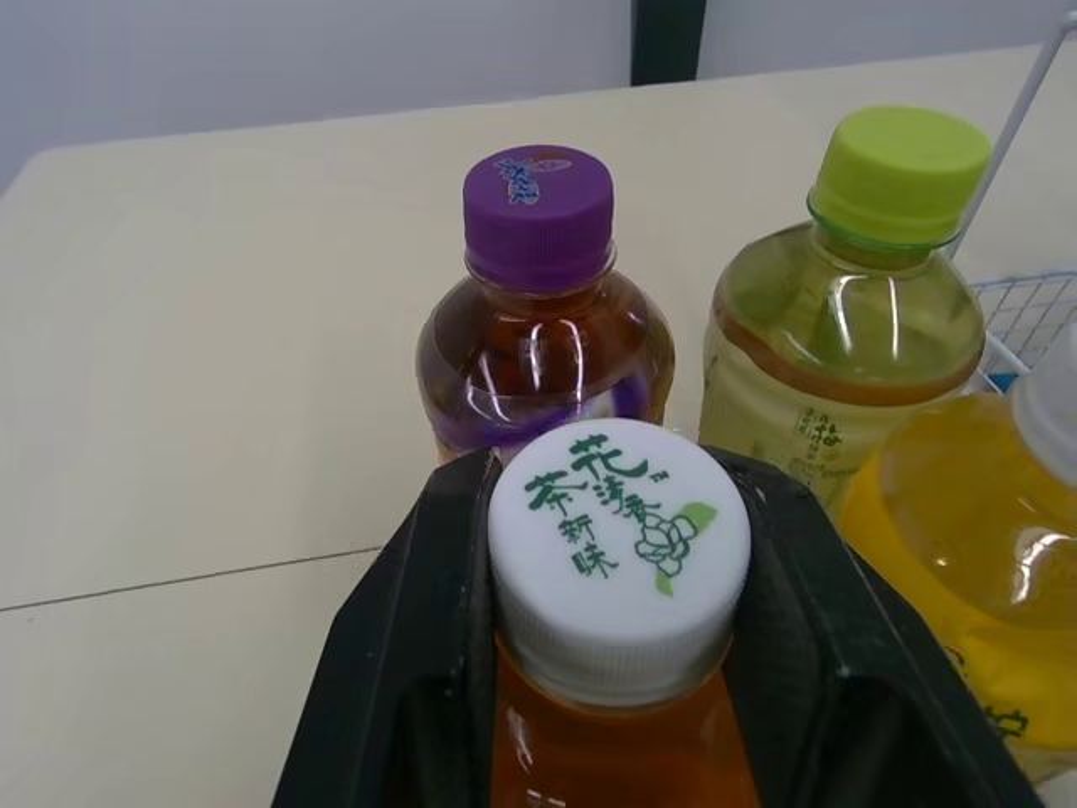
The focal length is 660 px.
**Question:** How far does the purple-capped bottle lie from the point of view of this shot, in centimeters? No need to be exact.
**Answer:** 14 cm.

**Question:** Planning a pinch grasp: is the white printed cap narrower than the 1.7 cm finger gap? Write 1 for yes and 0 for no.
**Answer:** 0

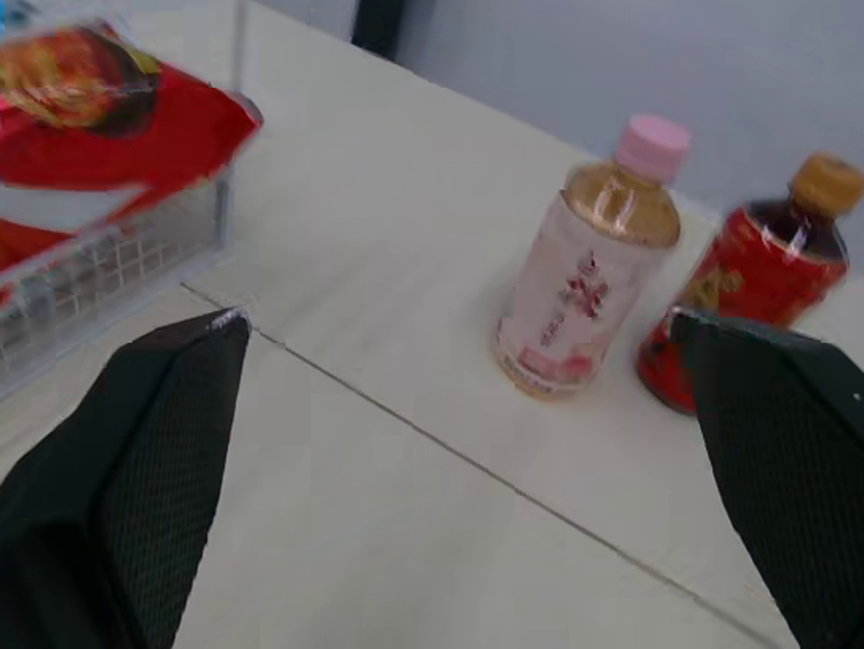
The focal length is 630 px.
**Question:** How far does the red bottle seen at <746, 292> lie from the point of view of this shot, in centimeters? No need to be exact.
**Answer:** 31 cm.

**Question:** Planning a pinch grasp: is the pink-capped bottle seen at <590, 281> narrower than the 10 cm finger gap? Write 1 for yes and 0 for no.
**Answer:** 1

